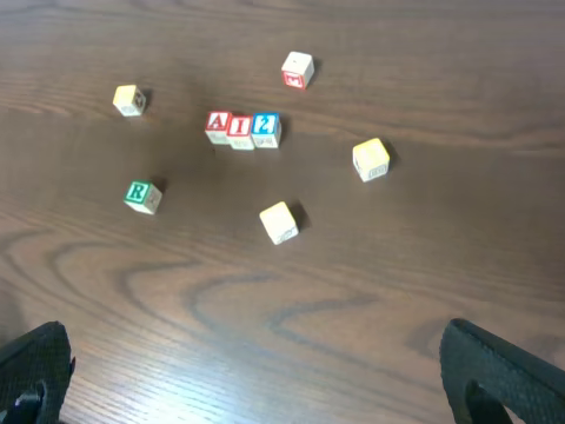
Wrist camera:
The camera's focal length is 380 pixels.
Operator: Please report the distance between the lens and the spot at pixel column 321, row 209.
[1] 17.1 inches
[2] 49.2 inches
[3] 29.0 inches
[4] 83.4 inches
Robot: 1
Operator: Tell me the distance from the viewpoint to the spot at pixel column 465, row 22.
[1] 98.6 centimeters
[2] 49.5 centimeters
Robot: 2
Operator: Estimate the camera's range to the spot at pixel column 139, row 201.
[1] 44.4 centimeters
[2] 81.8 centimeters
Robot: 1
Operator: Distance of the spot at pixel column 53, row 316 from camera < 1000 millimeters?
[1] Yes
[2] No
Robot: 1
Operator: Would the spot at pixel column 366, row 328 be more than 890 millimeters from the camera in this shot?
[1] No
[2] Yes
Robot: 1
